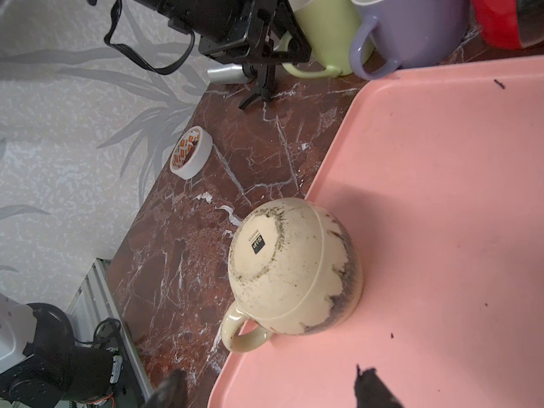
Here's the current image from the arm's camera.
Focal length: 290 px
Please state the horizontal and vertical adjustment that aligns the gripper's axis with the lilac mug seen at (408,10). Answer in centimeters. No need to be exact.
In the gripper's frame, pointing the fingers straight at the lilac mug seen at (408,10) calls for a shift of 12 cm right and 12 cm up.
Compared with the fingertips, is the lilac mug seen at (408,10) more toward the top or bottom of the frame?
The lilac mug seen at (408,10) is nearer the top of the frame than the fingertips.
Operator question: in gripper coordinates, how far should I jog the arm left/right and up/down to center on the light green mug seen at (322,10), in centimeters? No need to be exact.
To line the gripper up with the light green mug seen at (322,10) in its own frame, it should move 6 cm right and 13 cm up.
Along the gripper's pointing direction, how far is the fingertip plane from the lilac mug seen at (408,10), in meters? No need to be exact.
The lilac mug seen at (408,10) is 0.23 m ahead.
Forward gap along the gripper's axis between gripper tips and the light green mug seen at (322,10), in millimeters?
About 281 mm, forward only.
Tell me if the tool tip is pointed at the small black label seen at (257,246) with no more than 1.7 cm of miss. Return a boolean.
False
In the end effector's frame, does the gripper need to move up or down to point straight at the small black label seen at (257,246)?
In the gripper's own frame, pointing straight at the small black label seen at (257,246) requires the gripper to move down.
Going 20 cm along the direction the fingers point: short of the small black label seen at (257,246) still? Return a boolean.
False
